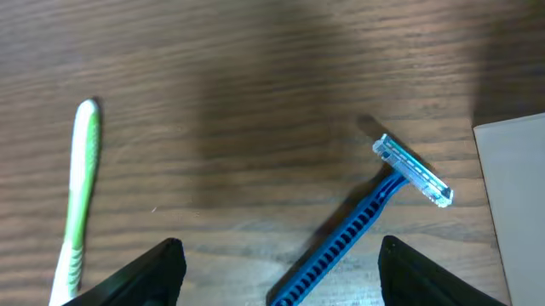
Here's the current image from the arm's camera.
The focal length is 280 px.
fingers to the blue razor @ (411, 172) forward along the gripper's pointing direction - 4.3 cm
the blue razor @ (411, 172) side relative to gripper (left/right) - right
